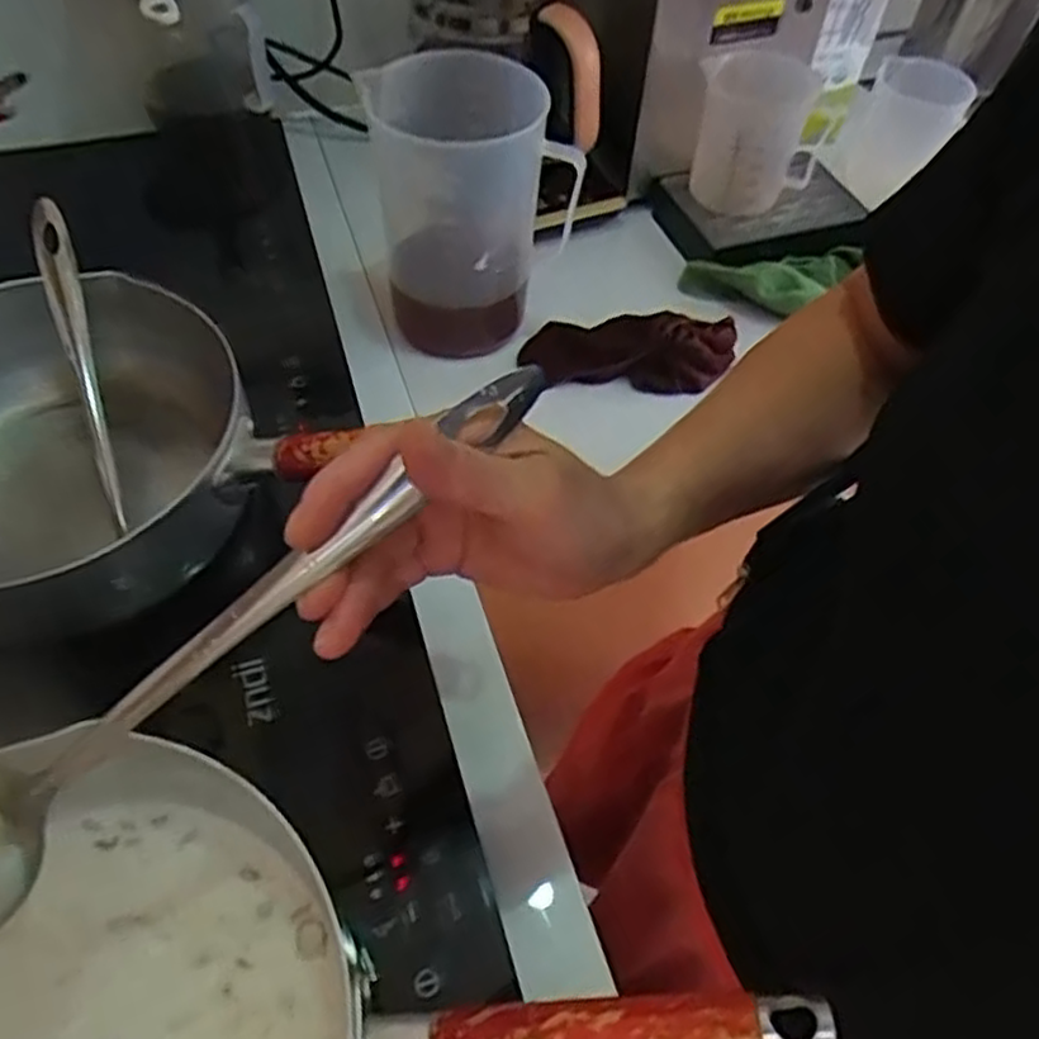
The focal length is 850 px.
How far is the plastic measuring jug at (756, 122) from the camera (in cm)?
79.8
